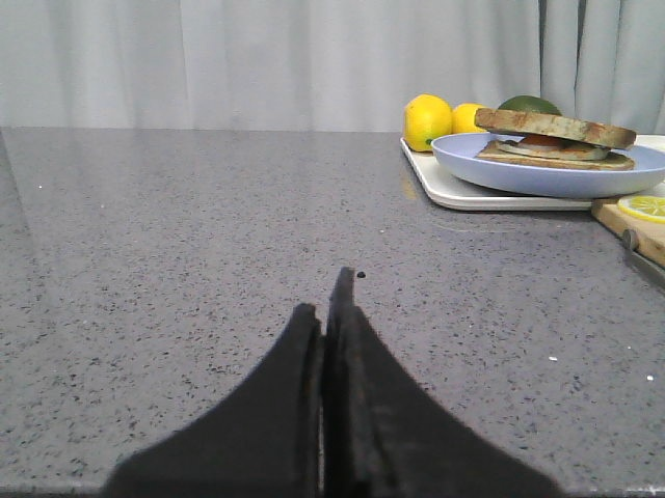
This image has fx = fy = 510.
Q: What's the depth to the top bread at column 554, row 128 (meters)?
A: Roughly 0.478 m.
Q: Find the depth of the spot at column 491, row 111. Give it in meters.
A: Roughly 0.501 m.
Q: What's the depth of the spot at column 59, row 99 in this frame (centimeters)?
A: Roughly 76.7 cm.
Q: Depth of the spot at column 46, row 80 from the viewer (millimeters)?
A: Roughly 756 mm.
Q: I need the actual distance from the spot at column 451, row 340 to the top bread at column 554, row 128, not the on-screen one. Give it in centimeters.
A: Roughly 29.1 cm.
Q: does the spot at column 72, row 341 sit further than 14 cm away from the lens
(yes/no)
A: Yes.
